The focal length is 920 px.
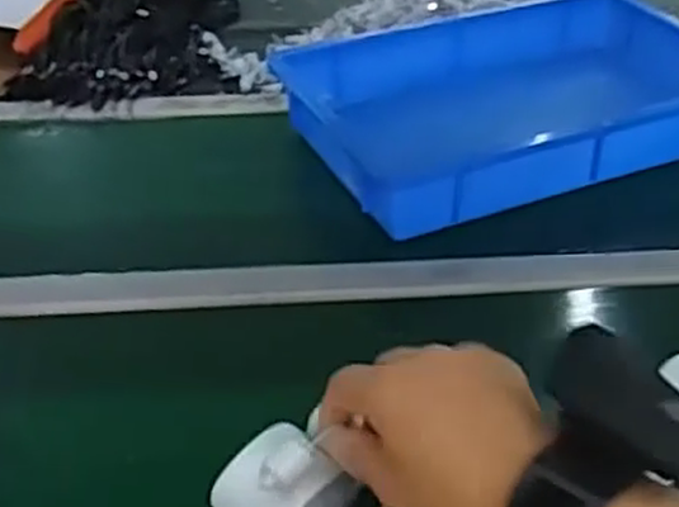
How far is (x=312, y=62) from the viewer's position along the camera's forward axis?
95.0 cm

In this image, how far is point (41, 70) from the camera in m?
1.066

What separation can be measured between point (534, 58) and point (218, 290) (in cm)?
47.3

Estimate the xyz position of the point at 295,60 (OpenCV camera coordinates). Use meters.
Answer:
(-0.043, -0.197, 0.944)

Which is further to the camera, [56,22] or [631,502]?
[56,22]

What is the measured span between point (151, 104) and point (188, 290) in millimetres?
376

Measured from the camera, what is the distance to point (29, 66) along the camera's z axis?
107.1 centimetres

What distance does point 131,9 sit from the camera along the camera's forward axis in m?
1.194

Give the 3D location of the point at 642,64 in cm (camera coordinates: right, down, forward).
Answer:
(32.6, -20.4, 95.6)

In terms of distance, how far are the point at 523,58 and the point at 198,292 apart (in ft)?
1.556

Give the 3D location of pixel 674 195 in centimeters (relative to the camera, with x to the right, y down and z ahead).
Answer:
(32.2, -5.6, 85.2)

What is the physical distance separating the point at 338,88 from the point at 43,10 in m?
0.443

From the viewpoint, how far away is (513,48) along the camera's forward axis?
99.9 centimetres

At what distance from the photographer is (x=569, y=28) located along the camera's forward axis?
1021 mm

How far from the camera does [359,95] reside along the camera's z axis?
93.0 cm

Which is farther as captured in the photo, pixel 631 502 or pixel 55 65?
pixel 55 65

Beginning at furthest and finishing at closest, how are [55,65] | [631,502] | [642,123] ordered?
[55,65] → [642,123] → [631,502]

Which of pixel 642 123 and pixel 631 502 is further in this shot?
pixel 642 123

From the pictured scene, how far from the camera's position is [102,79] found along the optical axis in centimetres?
106.0

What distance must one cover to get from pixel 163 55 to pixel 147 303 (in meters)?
0.470

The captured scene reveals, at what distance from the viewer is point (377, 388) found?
15.22 inches

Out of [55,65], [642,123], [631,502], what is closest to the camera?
[631,502]

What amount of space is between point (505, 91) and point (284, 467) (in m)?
0.614
